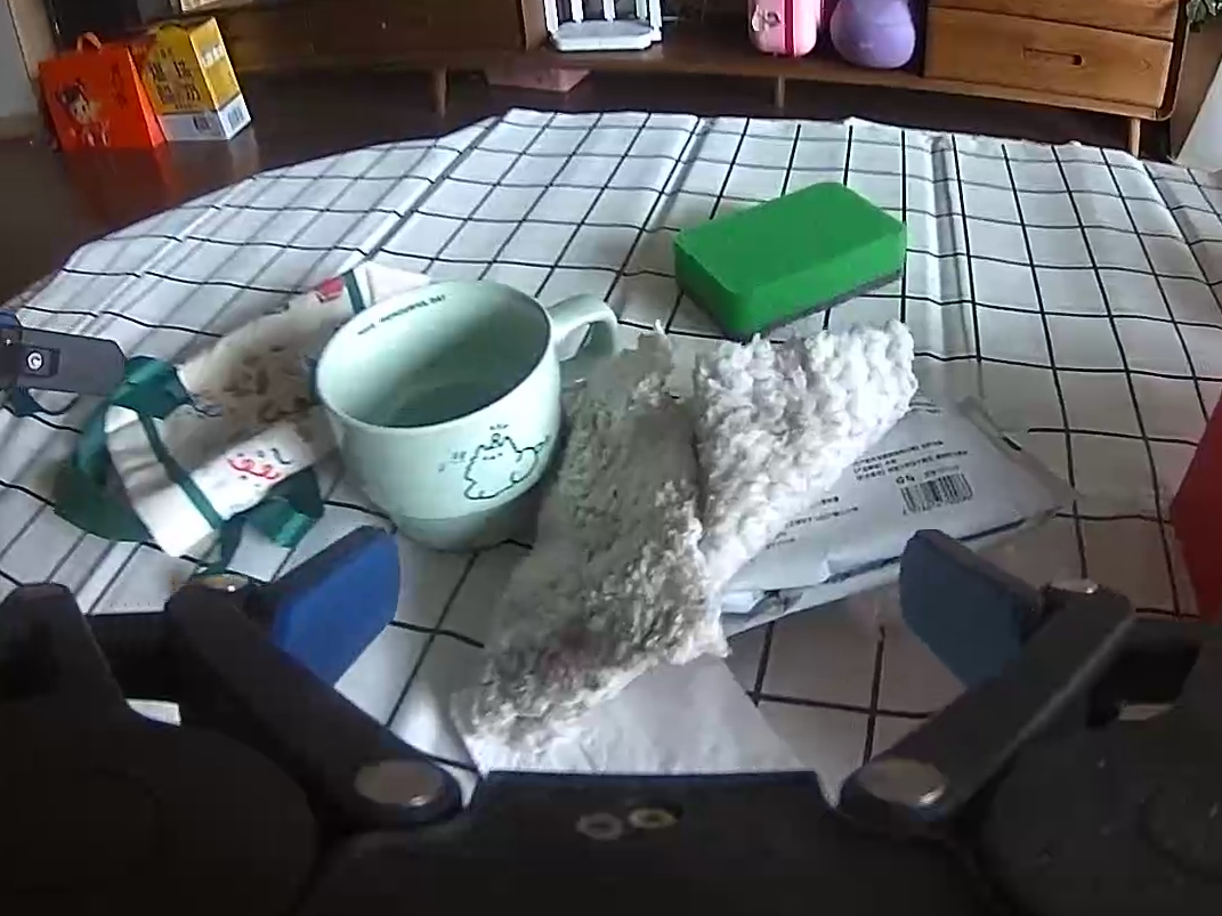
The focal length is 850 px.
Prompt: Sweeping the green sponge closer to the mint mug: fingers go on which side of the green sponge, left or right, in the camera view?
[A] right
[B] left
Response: [A] right

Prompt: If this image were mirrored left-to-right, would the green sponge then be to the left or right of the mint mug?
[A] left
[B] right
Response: [A] left

